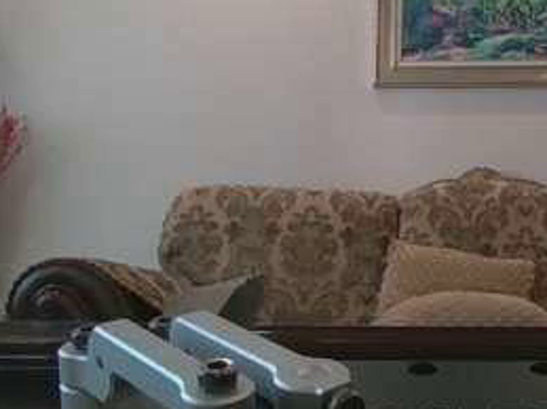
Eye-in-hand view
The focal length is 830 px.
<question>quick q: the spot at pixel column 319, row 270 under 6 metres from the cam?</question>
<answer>yes</answer>
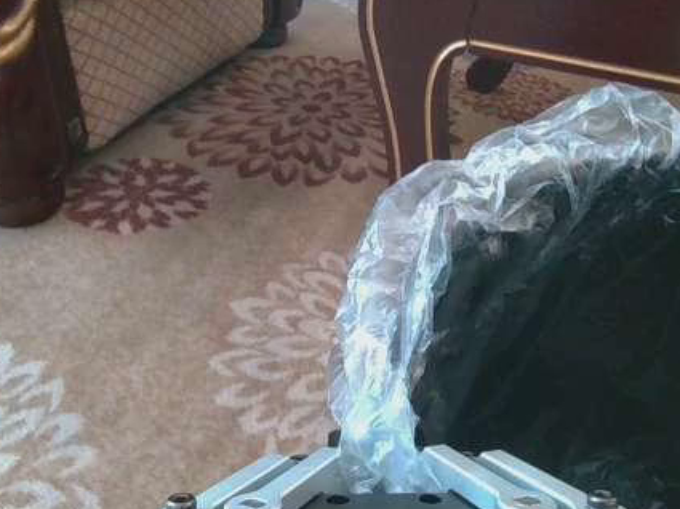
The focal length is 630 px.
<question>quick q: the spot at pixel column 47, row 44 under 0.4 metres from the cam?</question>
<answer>no</answer>
